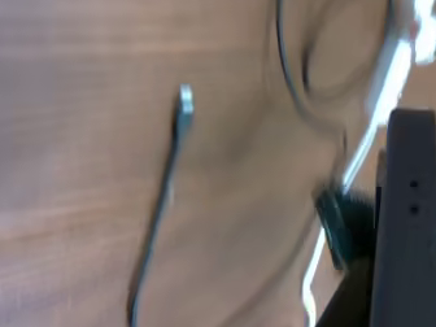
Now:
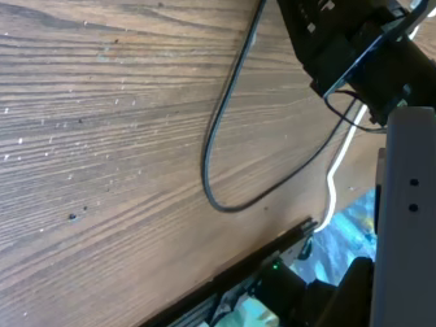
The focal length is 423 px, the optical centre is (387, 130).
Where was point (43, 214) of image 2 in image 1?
out of view
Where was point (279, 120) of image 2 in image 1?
[225, 256]
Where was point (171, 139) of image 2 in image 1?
[83, 318]
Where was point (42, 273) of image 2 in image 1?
out of view
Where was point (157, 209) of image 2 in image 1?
out of view
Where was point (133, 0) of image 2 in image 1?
out of view
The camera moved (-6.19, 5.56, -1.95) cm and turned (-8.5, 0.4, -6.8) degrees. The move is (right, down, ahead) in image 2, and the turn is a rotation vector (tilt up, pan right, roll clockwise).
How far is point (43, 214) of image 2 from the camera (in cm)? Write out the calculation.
Match in image 1: out of view, so can't triangulate
Depth ≈ 27.0 cm
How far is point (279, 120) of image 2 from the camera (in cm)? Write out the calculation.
Match in image 1: (225, 256)
Lens distortion: small
With the camera's turn undone = (225, 256) rotated by (8.5, -0.4, 6.8) degrees = (217, 171)
Shift in x = 217 - 279 = -62 px
Pixels from centre = 217 - 387 = -170 px
Depth = (focal length * move right - pixels from centre * move ahead) / shift = (423 * (-6.19) - (-170) * (-1.95)) / (-62) = (-2618.37 - 331.5) / (-62) = -2949.87 / (-62) = 47.6 cm
